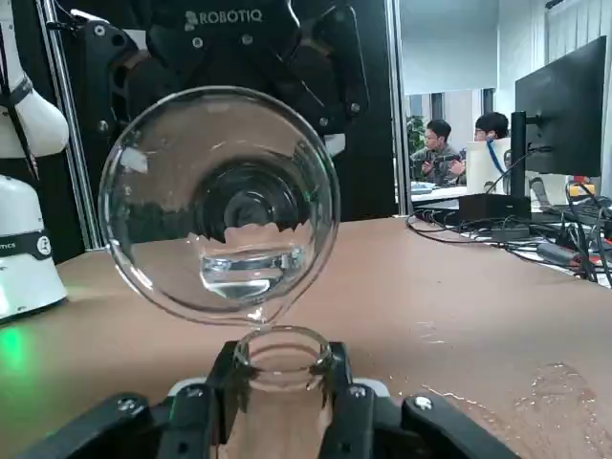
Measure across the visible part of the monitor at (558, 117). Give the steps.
Physical span ≈ 31.1 cm
Edges: (556, 174), (561, 57)
Span in the image = √((561 − 556)² + (174 − 57)²) = 117 px
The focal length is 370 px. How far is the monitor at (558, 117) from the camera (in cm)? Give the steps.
Depth = focal length × physical span / span in the image = 370 × 31.1 / 117 = 98.4 cm
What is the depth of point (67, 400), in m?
0.396
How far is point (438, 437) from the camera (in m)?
0.091
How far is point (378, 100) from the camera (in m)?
1.353
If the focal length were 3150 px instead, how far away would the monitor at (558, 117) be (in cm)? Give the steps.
Depth = focal length × physical span / span in the image = 3150 × 31.1 / 117 = 837.3 cm
